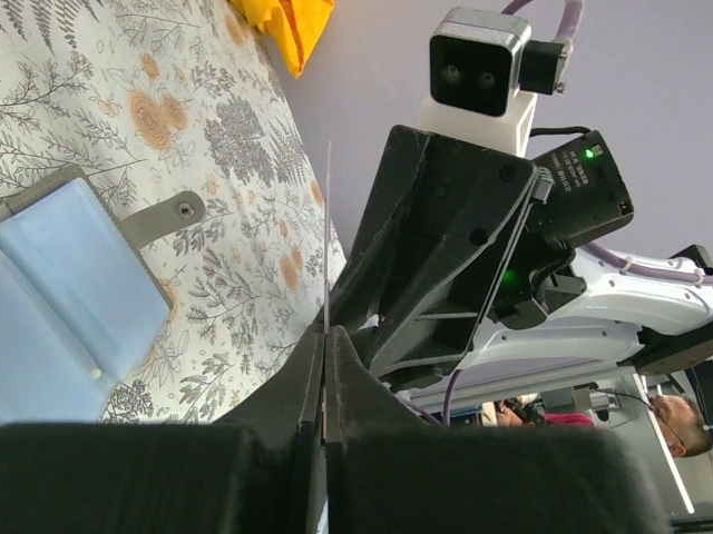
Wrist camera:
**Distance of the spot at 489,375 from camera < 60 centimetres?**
No.

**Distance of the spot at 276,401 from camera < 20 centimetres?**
Yes.

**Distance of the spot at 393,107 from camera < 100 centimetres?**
Yes.

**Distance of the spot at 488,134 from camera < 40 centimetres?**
Yes.

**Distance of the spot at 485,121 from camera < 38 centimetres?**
Yes.

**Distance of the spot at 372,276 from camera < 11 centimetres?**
No.

